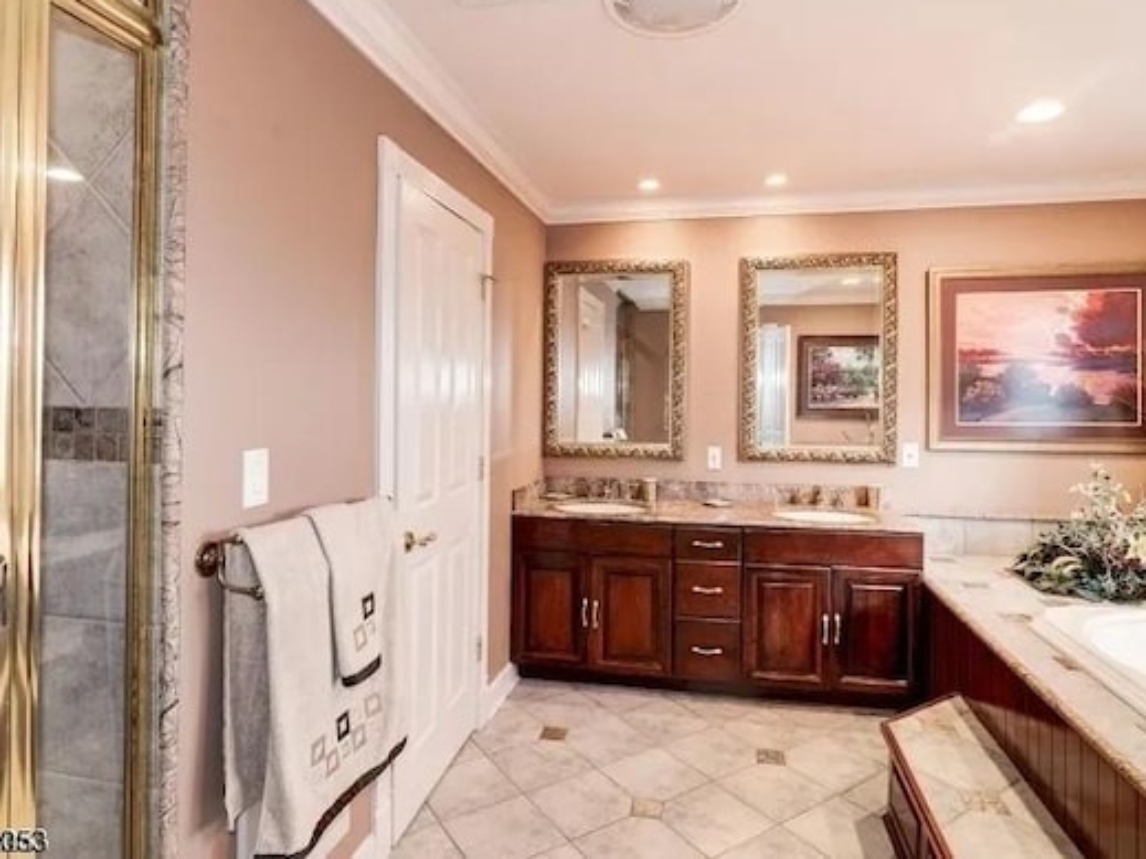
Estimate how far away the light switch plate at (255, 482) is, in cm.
148.9
